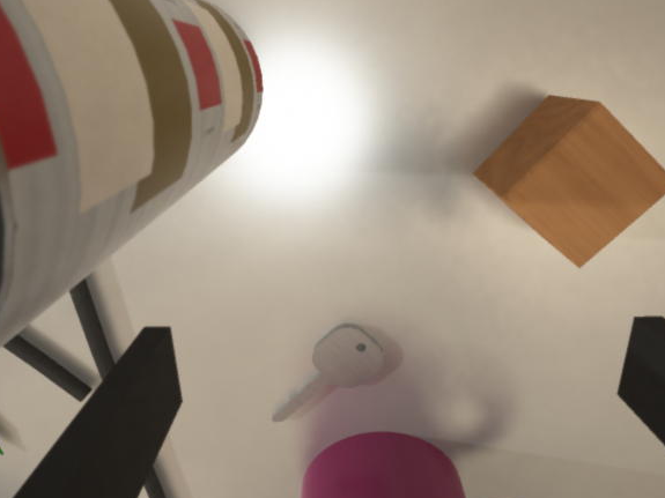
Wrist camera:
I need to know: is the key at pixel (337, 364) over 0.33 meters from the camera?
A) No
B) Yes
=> A)
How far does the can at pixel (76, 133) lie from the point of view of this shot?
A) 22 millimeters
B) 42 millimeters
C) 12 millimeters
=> B)
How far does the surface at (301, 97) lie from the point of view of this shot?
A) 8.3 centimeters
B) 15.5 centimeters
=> B)
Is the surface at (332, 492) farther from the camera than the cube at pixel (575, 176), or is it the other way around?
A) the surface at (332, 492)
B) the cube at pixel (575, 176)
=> A)
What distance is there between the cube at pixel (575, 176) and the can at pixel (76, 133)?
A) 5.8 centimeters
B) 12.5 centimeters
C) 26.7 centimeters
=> B)
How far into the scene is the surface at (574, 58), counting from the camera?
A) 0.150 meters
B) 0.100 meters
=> A)
